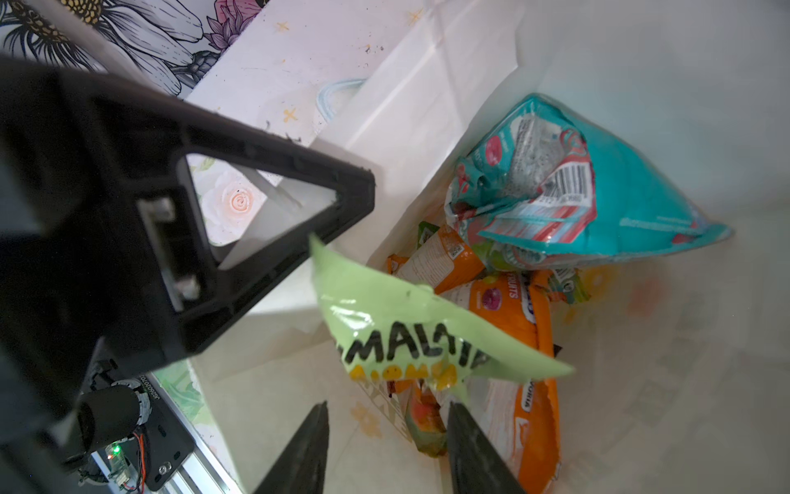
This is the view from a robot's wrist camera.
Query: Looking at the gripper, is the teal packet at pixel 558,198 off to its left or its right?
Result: Right, judging by the image.
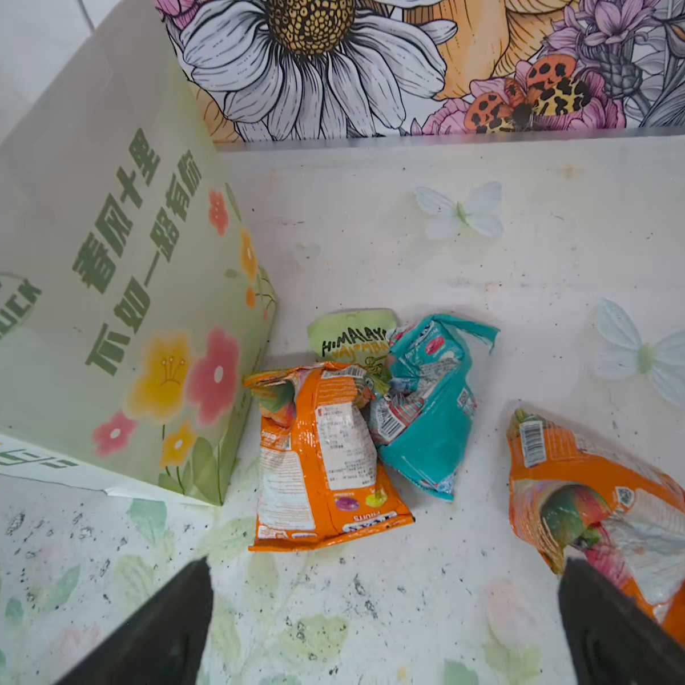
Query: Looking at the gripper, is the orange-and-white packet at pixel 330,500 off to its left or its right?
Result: Left, judging by the image.
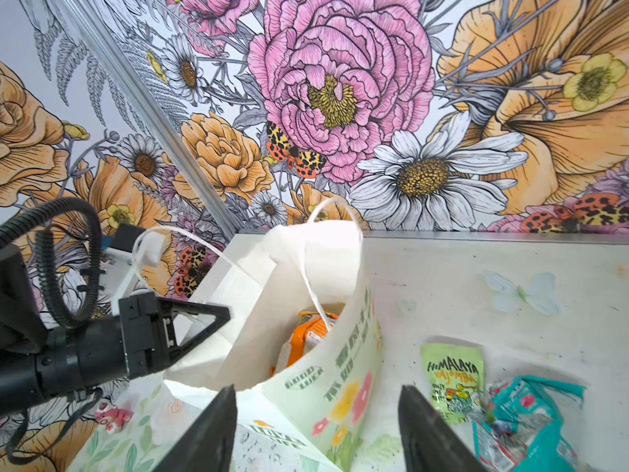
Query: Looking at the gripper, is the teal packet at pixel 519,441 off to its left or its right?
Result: Right, judging by the image.
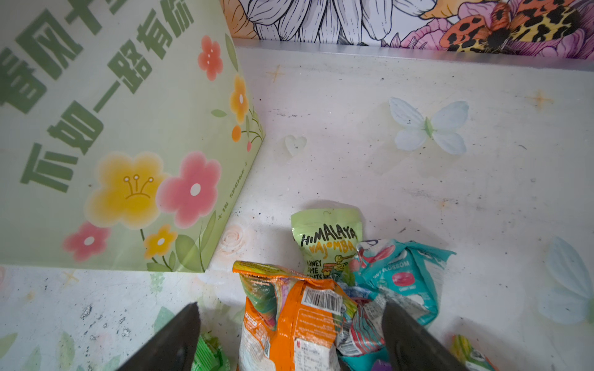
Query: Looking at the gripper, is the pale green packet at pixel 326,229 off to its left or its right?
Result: Right, judging by the image.
